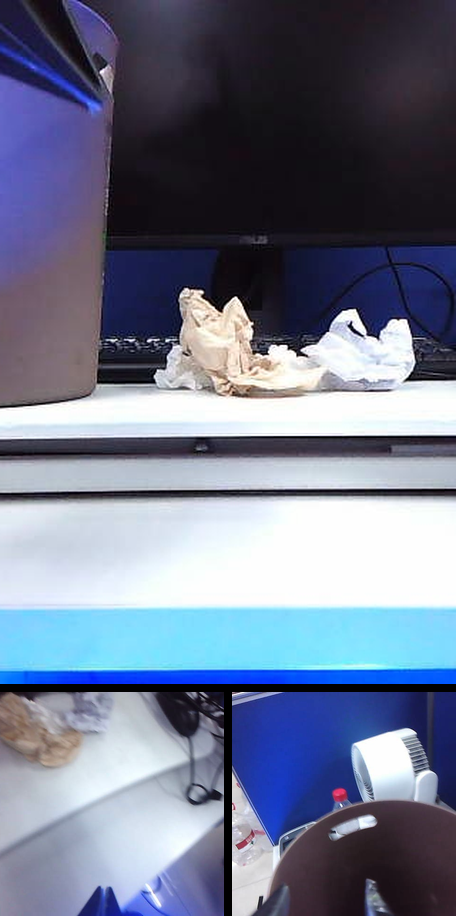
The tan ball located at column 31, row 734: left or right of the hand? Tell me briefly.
My answer: left.
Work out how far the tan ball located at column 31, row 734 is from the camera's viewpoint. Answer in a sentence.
It's 24.3 centimetres away.
